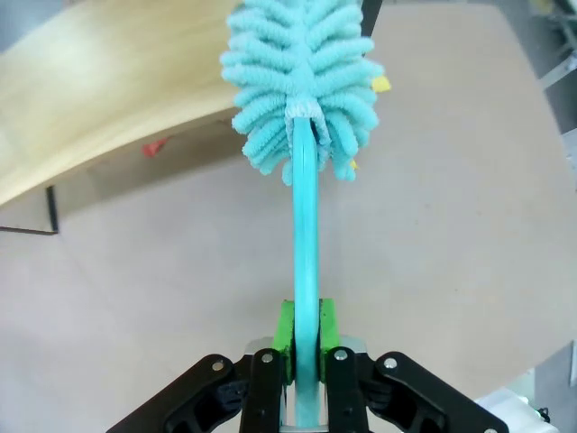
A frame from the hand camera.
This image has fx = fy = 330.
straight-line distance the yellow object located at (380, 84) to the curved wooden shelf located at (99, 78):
333 millimetres
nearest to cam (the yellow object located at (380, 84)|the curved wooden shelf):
the curved wooden shelf
